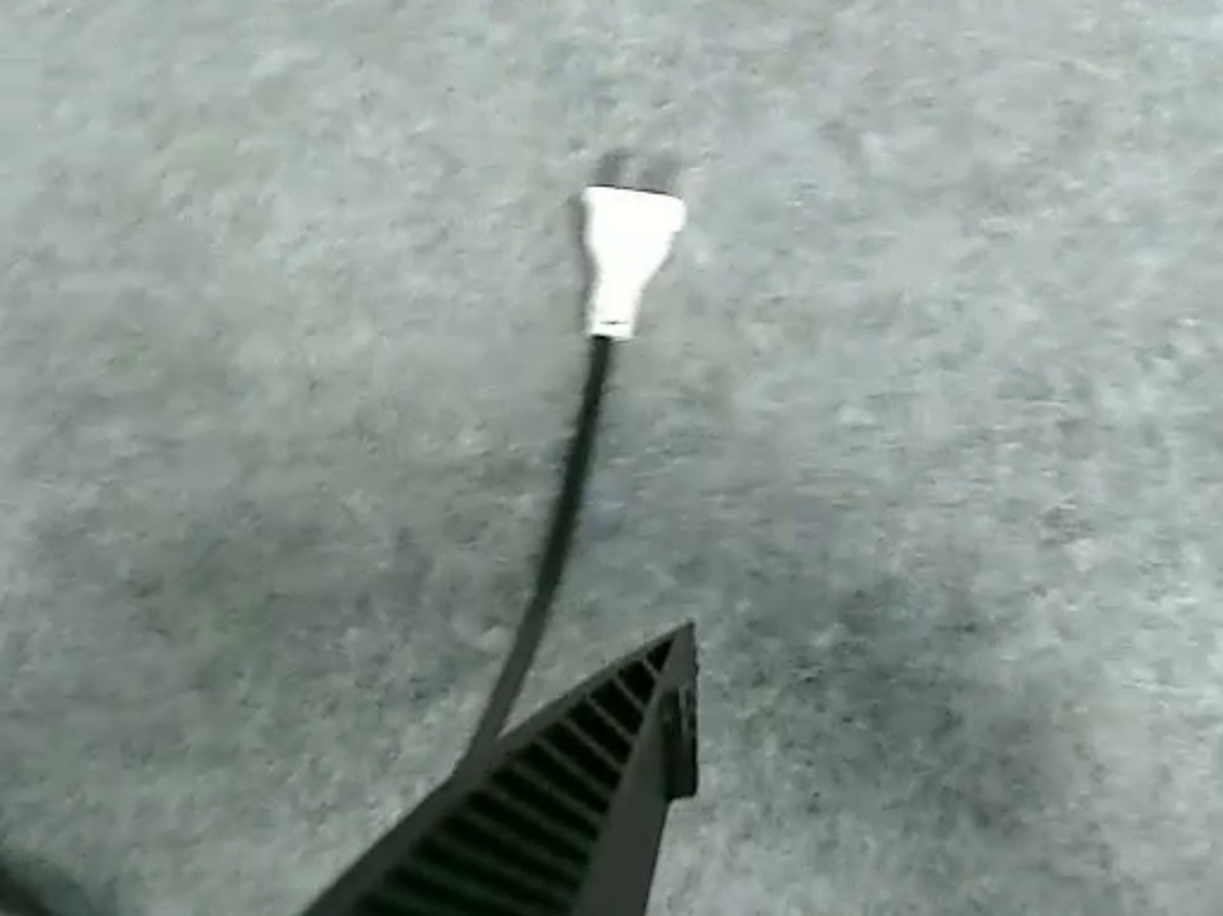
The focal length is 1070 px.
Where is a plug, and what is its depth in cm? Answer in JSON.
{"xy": [628, 256], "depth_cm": 27.8}
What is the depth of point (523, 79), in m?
0.303
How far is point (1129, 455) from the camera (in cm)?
25.9
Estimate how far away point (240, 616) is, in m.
0.265
